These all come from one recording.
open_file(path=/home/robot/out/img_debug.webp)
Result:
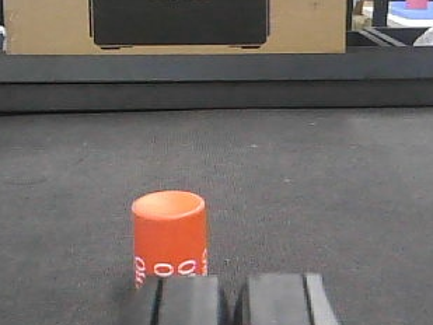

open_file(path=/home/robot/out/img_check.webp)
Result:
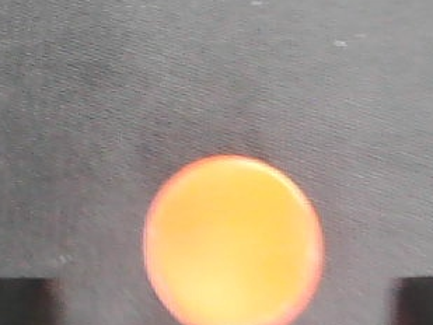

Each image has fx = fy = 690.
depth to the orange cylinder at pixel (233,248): 0.171 meters
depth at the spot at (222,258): 0.171 meters
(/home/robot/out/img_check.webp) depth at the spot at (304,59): 0.246 meters
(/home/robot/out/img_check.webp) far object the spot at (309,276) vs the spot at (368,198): the spot at (368,198)
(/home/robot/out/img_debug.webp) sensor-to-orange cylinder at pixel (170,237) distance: 0.409 meters
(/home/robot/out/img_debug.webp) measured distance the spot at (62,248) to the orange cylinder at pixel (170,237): 0.154 meters
